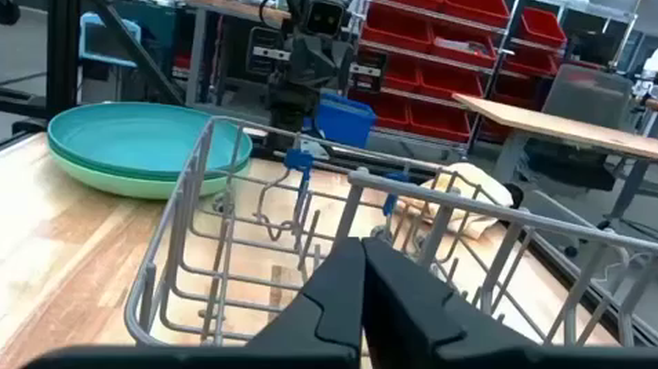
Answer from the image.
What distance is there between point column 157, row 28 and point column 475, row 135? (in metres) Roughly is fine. 2.7
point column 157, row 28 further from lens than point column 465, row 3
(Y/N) N.
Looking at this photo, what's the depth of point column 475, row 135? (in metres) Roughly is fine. 3.9
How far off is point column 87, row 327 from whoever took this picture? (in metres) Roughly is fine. 0.3
